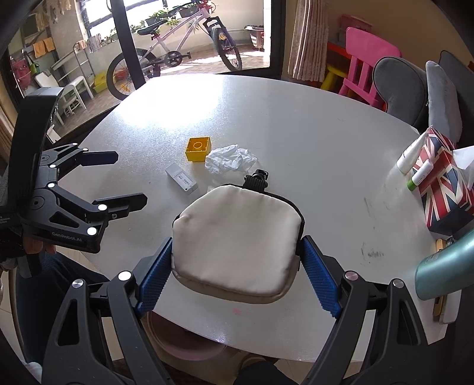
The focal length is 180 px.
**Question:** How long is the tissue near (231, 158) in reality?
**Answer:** A ruler laid along the tissue near (231, 158) would read about 2.6in.

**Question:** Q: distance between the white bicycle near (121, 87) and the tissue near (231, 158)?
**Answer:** The 3D distance between the white bicycle near (121, 87) and the tissue near (231, 158) comes to 64.2in.

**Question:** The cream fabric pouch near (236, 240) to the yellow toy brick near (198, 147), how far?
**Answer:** Measured in 3D, the distance from the cream fabric pouch near (236, 240) to the yellow toy brick near (198, 147) is 7.4in.

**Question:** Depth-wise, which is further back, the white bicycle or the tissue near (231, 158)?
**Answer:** Comparing the white bicycle with the tissue near (231, 158), the object at greater depth is the white bicycle.

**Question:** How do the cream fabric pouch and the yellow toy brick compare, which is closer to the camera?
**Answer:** Comparing the cream fabric pouch and the yellow toy brick, the smaller distance from the camera belongs to the cream fabric pouch.

